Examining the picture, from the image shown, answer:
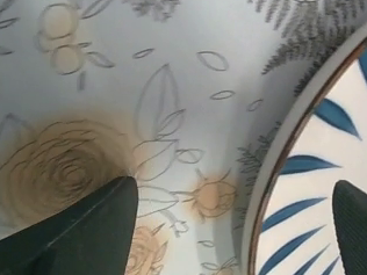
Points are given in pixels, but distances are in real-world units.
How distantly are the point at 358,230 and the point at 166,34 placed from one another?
0.256 feet

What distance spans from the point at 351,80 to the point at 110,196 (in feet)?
0.326

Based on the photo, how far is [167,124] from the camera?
15.2 centimetres

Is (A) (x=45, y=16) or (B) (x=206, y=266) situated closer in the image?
(A) (x=45, y=16)

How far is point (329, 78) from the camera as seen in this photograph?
0.147m

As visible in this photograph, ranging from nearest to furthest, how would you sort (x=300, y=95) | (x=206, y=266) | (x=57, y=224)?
(x=57, y=224) < (x=300, y=95) < (x=206, y=266)

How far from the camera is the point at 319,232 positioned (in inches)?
8.04

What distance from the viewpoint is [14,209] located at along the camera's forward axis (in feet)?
0.463

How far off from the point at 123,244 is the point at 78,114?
42 mm

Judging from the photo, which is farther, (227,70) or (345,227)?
(227,70)

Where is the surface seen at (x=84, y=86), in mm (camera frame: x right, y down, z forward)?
(-28, -15, 134)

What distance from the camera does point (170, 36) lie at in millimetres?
138

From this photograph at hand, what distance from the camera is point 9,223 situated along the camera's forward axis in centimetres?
14.3

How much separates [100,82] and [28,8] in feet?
0.092

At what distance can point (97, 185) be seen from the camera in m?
0.150

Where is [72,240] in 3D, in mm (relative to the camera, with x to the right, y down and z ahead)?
(-24, 22, 101)

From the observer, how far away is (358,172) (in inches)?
7.83

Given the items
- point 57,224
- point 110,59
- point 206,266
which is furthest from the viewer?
point 206,266

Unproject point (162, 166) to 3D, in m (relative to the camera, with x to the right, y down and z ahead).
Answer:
(-0.007, 0.010, 0.158)

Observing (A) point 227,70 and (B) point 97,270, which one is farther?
(A) point 227,70

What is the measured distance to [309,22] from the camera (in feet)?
0.521

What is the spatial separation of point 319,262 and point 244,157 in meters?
0.080

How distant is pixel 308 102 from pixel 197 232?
6.8cm
